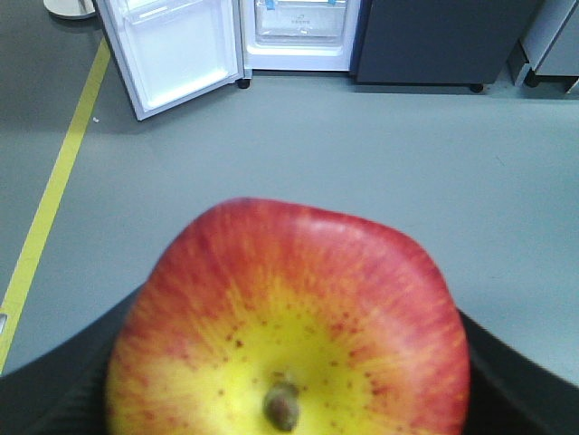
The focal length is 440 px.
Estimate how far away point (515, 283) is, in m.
1.167
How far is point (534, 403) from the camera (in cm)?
7.0
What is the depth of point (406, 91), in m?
1.563
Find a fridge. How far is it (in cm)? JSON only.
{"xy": [177, 49], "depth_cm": 129.2}
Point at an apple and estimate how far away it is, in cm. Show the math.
Position in the image: (298, 319)
Edge pixels: (128, 316), (459, 316)
Apparent size = 459 − 128 = 331 px
Actual size ≈ 6.5 cm
Depth = focal length × actual size ÷ apparent size = 440 × 6.5 ÷ 331 = 8.6 cm
